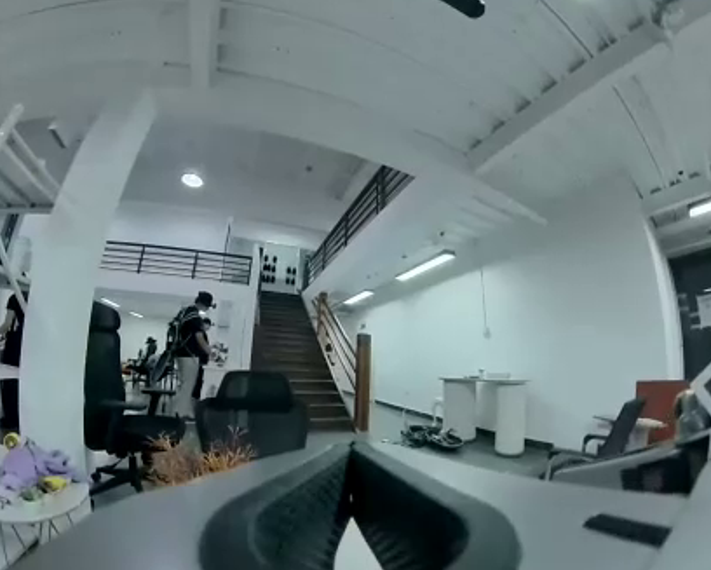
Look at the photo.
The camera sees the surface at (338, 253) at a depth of 439.4 centimetres.
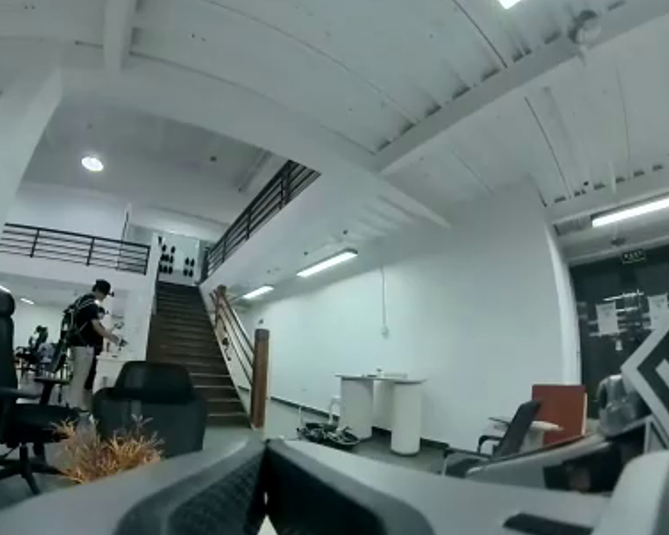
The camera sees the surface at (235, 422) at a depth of 267.6 centimetres.
